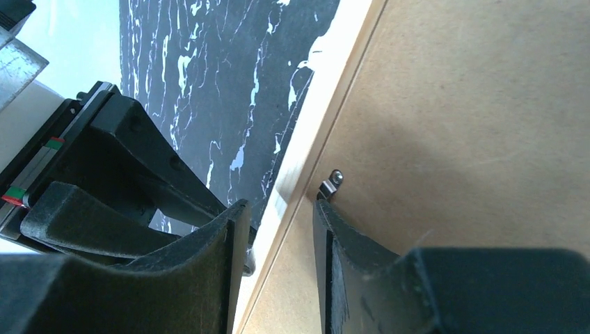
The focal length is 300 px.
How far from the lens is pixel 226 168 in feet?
0.821

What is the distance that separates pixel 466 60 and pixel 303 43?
90 mm

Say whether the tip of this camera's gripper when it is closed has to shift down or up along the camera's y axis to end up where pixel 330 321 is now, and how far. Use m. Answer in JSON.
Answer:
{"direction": "down", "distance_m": 0.026}

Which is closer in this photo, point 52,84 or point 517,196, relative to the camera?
point 517,196

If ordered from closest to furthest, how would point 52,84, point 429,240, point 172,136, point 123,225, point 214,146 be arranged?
point 429,240 → point 123,225 → point 214,146 → point 172,136 → point 52,84

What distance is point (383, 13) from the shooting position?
0.112 m

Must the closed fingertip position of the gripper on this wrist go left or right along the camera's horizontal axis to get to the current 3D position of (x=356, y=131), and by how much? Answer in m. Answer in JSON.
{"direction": "right", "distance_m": 0.034}

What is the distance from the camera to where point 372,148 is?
0.125 metres

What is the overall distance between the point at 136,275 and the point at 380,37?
112 mm

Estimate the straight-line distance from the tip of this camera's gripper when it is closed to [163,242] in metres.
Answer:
0.063

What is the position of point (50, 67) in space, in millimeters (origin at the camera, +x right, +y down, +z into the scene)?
(-393, -165, 478)

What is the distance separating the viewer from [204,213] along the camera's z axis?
17.5 cm

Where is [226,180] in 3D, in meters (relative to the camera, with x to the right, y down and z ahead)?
(-0.058, 0.009, 0.253)

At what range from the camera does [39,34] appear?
44.5 cm

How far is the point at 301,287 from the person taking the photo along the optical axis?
0.176m

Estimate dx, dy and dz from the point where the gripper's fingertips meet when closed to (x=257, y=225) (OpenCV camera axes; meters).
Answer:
(-0.021, 0.024, 0.076)

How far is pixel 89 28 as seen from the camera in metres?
0.471

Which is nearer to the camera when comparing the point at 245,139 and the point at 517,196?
the point at 517,196

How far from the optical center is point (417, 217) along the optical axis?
113 mm

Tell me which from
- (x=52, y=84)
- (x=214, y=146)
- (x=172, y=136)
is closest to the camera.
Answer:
(x=214, y=146)

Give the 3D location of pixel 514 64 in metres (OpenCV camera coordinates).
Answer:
(0.061, -0.030, 0.083)

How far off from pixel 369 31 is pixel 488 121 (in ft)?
0.181

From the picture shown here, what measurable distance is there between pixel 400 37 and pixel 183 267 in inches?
4.04

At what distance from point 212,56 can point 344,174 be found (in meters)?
0.166

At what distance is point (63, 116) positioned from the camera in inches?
5.19

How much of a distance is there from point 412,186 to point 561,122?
4.7 centimetres
